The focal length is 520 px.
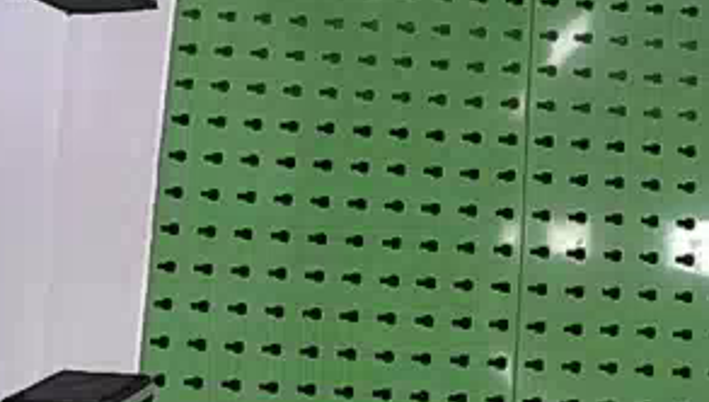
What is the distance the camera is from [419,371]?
68.7 cm

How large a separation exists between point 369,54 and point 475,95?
157 mm

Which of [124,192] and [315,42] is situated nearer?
[124,192]

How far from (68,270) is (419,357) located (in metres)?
0.433

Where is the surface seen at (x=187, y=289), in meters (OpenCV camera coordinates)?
(-0.219, 0.117, 0.716)

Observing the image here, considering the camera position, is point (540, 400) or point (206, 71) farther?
point (206, 71)

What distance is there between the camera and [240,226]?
71.4 centimetres

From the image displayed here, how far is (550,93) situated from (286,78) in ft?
1.191

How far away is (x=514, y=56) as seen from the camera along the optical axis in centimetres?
70.1

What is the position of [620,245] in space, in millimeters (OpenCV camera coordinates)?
(359, 61, 676)

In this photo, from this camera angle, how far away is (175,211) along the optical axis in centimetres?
72.3

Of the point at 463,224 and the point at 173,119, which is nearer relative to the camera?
the point at 463,224

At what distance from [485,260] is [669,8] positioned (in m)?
0.441

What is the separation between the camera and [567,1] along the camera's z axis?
0.701m

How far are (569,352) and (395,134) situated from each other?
0.376 m

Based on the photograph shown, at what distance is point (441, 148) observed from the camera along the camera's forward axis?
701 mm

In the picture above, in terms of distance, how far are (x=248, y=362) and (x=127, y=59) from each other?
411mm

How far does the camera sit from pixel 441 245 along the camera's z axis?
693 mm

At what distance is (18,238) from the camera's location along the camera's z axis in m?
0.526

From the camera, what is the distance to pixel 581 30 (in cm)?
69.8

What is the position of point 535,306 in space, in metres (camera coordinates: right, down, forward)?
(0.242, 0.140, 0.680)
